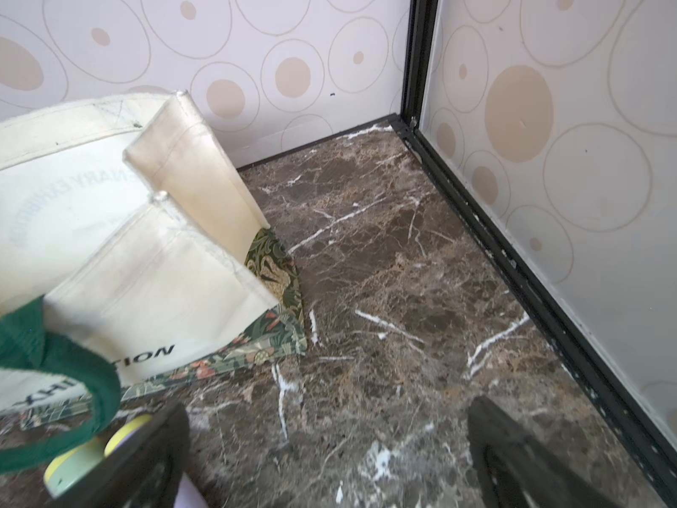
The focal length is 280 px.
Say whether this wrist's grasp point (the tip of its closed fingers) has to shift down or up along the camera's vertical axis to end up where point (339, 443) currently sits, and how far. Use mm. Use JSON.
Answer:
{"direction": "down", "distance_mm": 125}

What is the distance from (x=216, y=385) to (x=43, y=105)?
1.381 ft

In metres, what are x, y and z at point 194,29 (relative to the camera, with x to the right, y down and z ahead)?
(-0.190, -0.275, 0.364)

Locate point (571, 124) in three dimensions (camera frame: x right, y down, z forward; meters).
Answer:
(0.233, -0.122, 0.294)

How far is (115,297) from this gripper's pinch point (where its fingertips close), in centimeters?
13.0

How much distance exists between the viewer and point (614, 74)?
246mm

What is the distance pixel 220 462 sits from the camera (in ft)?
0.926

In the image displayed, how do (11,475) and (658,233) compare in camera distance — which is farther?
(11,475)

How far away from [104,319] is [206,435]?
206mm

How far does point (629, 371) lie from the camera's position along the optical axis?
322 millimetres

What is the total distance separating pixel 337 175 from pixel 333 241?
121mm

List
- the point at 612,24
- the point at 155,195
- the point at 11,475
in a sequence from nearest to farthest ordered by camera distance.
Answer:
the point at 155,195, the point at 612,24, the point at 11,475

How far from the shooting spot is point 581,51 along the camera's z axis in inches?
10.38

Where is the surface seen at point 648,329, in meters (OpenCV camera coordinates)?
(0.302, 0.069, 0.290)

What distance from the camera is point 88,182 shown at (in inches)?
10.73

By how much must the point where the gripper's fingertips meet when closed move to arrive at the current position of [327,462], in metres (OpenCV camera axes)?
(-0.008, 0.137, 0.180)

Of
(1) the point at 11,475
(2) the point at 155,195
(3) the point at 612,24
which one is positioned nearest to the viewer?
(2) the point at 155,195

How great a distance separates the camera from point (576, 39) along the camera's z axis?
0.867 feet

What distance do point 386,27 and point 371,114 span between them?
0.134 meters

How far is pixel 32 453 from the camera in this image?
0.678 feet

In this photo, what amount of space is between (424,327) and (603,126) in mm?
244

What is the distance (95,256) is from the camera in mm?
132

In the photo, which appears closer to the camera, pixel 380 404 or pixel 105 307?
pixel 105 307

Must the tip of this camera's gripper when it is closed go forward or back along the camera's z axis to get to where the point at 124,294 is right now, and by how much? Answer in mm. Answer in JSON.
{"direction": "forward", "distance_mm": 55}

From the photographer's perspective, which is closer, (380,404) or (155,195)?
(155,195)

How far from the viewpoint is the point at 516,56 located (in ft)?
1.065

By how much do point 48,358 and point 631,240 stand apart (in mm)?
441
